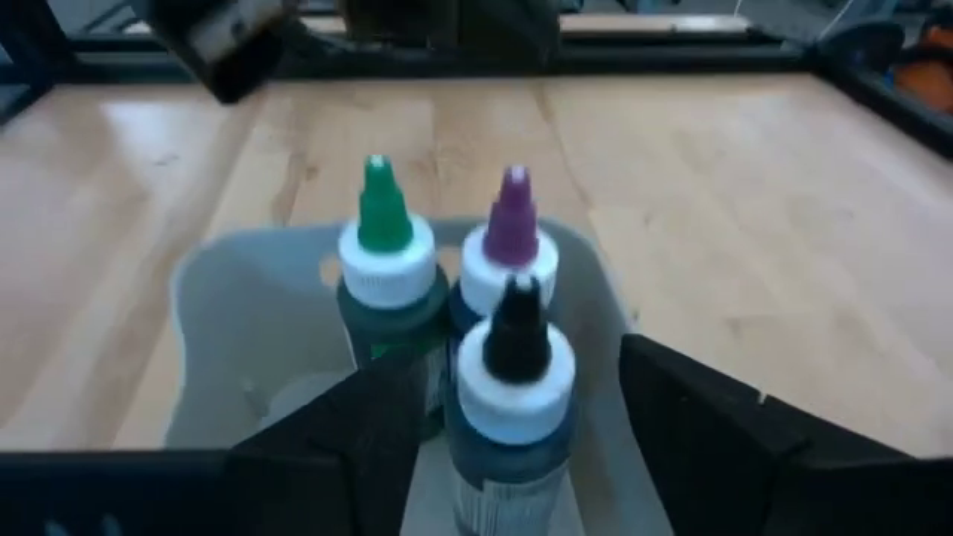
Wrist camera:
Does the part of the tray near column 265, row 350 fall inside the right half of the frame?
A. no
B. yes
A. no
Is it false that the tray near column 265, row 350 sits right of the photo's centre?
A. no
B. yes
B. yes
